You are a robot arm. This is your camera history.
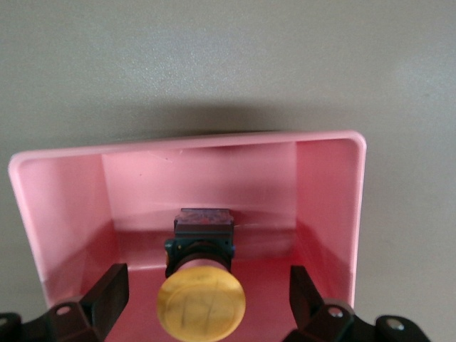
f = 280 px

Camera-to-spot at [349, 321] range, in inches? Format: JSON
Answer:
{"answer_in": 3.9}
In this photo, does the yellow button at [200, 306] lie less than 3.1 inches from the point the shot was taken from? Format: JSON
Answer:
{"answer": false}
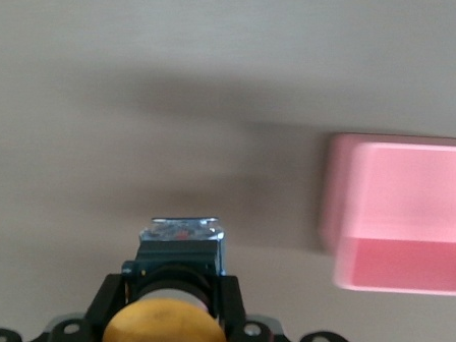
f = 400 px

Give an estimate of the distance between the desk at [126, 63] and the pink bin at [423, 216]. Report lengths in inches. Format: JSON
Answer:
{"answer_in": 11.2}
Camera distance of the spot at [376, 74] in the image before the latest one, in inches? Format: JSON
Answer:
{"answer_in": 7.0}
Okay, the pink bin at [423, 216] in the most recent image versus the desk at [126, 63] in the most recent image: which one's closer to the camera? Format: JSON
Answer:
{"answer": "desk"}
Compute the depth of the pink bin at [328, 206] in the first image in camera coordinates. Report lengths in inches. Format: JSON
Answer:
{"answer_in": 6.0}
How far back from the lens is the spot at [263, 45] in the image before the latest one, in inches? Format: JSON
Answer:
{"answer_in": 6.6}
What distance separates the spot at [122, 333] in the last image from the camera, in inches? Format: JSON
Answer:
{"answer_in": 4.5}
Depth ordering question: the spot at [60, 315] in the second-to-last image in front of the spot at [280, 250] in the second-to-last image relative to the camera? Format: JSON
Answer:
{"answer": true}
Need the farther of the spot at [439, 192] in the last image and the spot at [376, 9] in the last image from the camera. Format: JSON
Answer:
{"answer": "spot at [439, 192] in the last image"}
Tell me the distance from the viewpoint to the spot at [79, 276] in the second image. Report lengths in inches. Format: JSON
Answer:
{"answer_in": 13.8}
